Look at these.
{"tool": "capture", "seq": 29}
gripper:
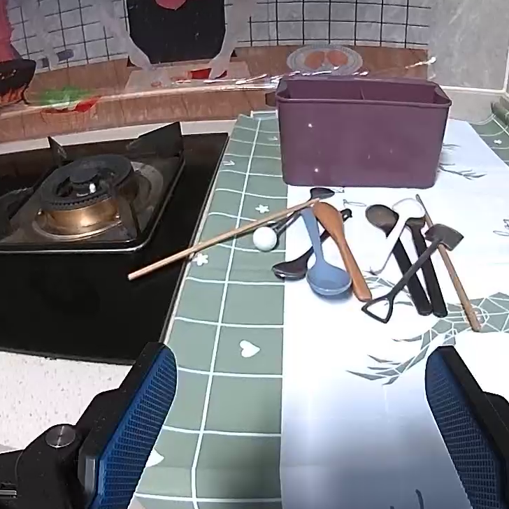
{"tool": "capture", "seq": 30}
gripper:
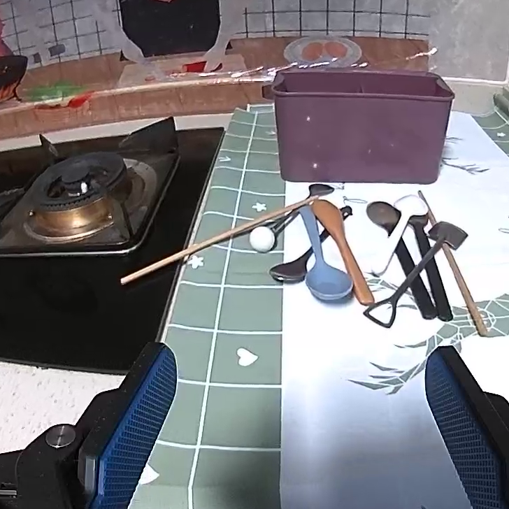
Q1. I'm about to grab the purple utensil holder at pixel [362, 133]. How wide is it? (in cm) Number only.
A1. 18.2

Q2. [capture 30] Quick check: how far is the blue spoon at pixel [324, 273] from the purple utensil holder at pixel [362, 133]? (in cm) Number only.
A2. 17.2

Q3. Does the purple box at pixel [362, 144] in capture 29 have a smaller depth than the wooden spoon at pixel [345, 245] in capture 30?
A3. No

